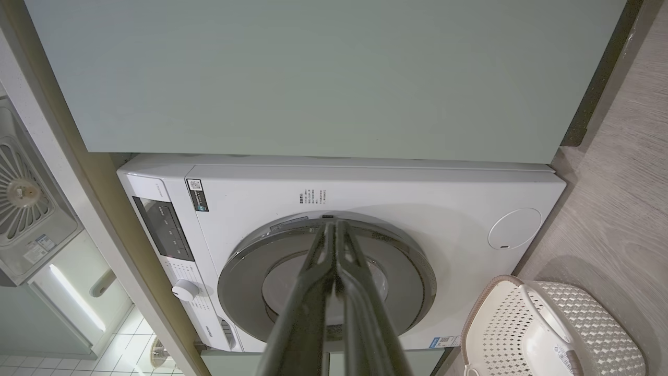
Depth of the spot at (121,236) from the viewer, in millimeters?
484
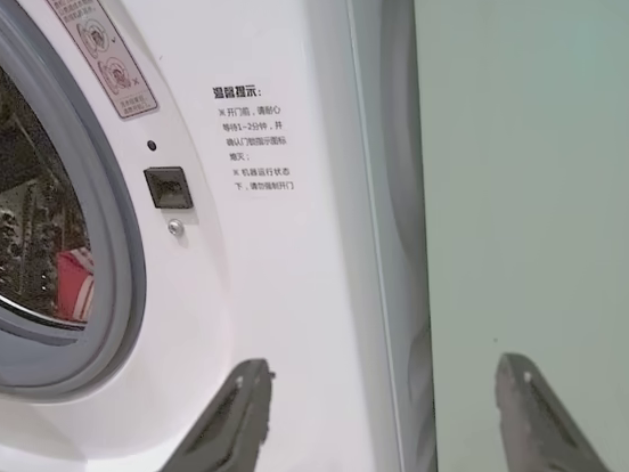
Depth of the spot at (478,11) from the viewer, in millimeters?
207
